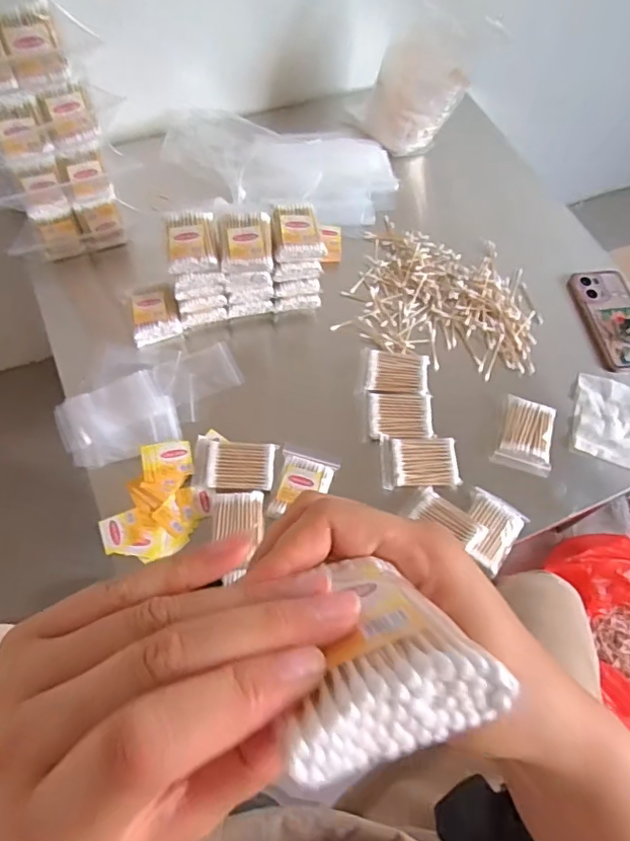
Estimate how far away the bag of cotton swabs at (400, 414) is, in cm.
68.9
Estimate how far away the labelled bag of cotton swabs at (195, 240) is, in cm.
65.9
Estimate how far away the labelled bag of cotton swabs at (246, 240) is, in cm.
65.9
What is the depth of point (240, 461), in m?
0.639
